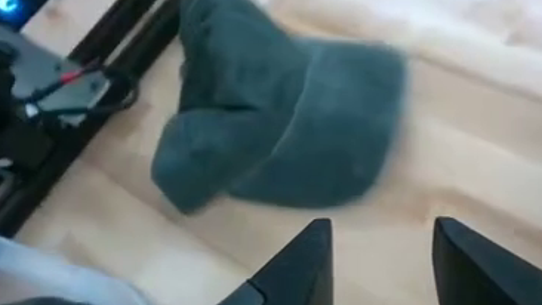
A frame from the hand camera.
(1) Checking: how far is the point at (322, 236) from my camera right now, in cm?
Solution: 9.3 cm
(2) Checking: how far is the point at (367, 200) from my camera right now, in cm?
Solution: 34.4 cm
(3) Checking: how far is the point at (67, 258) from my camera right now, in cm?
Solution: 41.4 cm
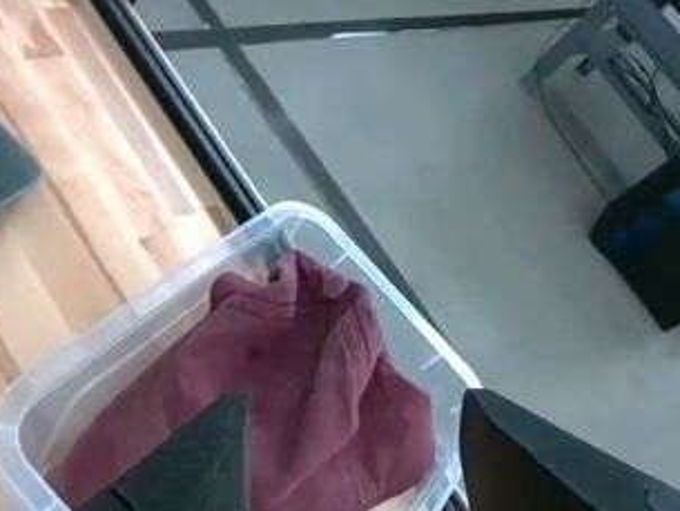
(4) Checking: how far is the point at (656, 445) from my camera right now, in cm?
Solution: 233.3 cm
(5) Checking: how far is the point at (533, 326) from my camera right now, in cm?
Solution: 231.1 cm
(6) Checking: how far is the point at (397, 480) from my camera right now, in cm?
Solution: 40.4 cm
